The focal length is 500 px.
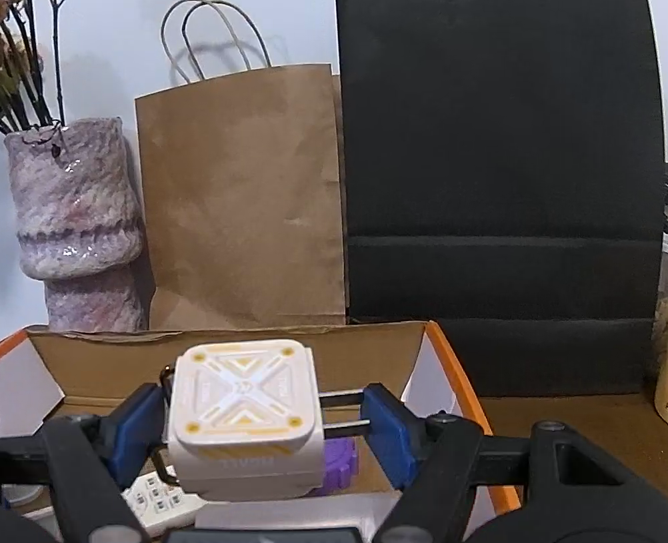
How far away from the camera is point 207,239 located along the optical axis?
17.40 inches

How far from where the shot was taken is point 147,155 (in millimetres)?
459

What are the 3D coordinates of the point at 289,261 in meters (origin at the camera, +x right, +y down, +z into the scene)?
(-0.038, -0.009, 0.422)

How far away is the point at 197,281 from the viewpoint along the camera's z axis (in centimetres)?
45.7

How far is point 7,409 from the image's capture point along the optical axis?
297mm

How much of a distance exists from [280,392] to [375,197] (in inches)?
10.05

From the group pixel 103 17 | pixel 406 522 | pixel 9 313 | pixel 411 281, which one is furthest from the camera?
pixel 9 313

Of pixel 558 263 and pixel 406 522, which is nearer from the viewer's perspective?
pixel 406 522

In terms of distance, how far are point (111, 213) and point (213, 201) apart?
0.330ft

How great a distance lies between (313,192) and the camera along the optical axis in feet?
1.35

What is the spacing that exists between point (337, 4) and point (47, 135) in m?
0.27

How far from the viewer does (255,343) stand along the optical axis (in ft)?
0.46

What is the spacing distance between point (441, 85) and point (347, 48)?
0.243 ft

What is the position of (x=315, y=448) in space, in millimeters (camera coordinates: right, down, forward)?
(-4, 44, 118)

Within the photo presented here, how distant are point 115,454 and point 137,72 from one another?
0.49 meters

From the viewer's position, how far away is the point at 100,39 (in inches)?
18.44

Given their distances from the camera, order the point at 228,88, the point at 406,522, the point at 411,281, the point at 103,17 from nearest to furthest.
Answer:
1. the point at 406,522
2. the point at 411,281
3. the point at 228,88
4. the point at 103,17

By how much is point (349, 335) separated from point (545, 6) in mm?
285

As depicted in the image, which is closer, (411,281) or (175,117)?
(411,281)

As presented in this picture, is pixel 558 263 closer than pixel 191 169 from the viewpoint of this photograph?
Yes

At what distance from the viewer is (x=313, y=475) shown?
12.3cm

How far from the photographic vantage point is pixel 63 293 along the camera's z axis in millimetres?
435

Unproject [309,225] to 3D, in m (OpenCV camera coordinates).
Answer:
(-0.020, -0.039, 0.416)
